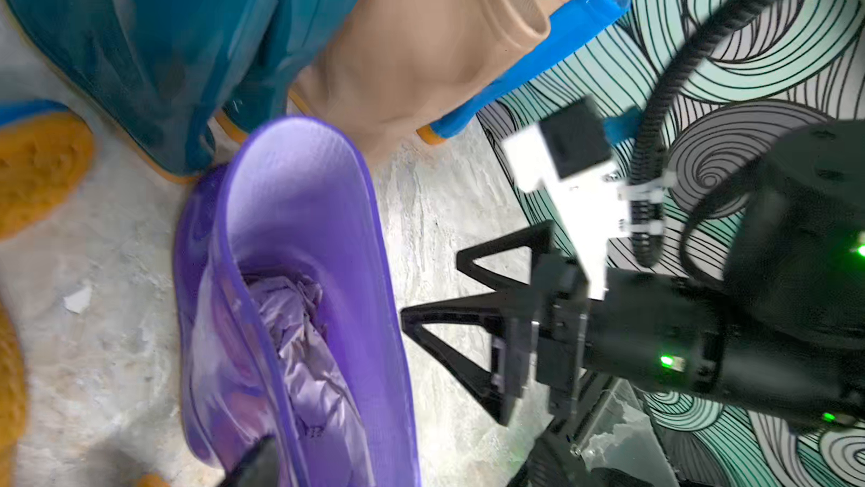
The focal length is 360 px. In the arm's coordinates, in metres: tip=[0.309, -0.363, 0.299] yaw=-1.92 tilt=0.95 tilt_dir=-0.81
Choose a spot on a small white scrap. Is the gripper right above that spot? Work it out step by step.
Small white scrap: pixel (77, 299)
Where the gripper would land: (240, 402)
Error right in the picture ≈ -0.129 m
Error up in the picture ≈ 0.074 m
Picture right, in the arm's axes = (cos(yaw), sin(yaw)) = (cos(-1.92), sin(-1.92)) = (-0.342, -0.940)
Picture up, in the arm's axes = (-sin(yaw), cos(yaw)) = (0.940, -0.342)
Move = error right × picture right + error up × picture up = -0.129 × (-0.342, -0.940) + 0.074 × (0.940, -0.342) = (0.114, 0.096) m
Goal = tip + move = (0.309, -0.363) + (0.114, 0.096) = (0.423, -0.267) m
Length of the move = √(0.114² + 0.096²) = 0.149 m
Lined up (within 0.02 m)? 0.149 ≥ 0.02, so no
